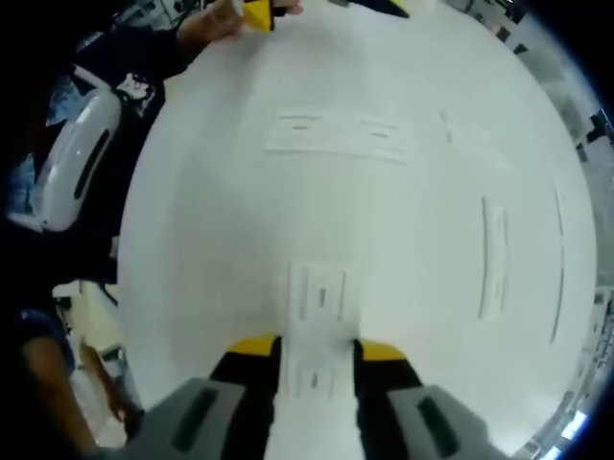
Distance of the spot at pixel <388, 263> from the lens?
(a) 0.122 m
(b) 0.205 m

a

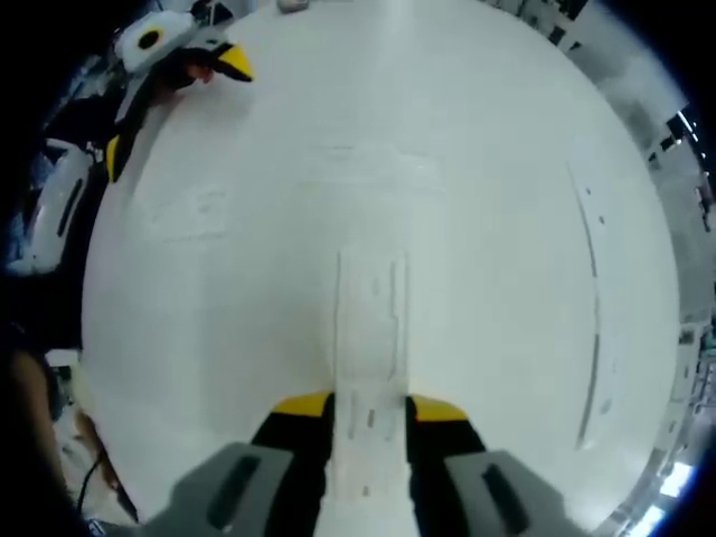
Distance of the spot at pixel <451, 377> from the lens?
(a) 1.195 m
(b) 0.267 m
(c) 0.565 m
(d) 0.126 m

d

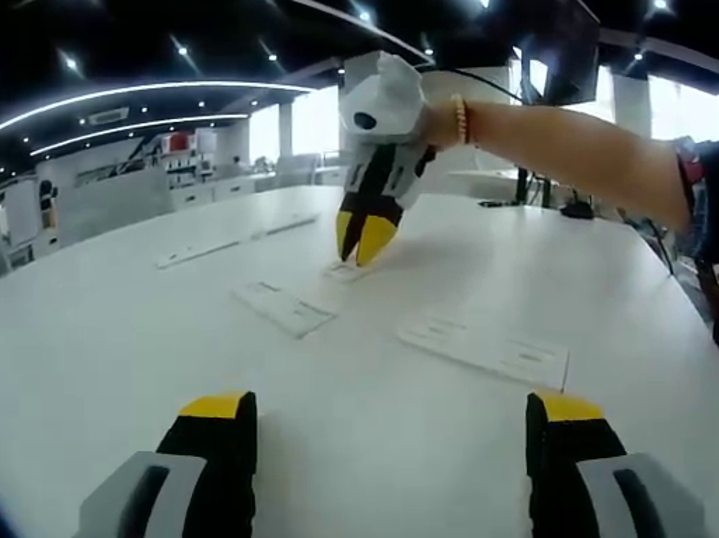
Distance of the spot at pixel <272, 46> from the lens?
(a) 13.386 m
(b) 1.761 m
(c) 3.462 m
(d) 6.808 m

c

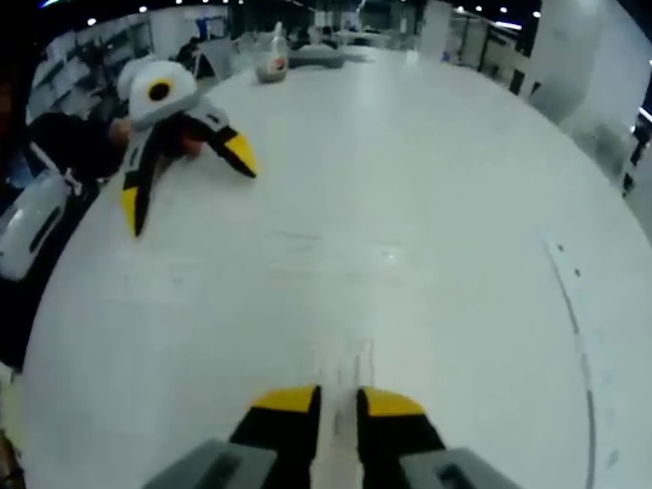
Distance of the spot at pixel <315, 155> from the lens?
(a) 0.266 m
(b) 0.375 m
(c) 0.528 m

a

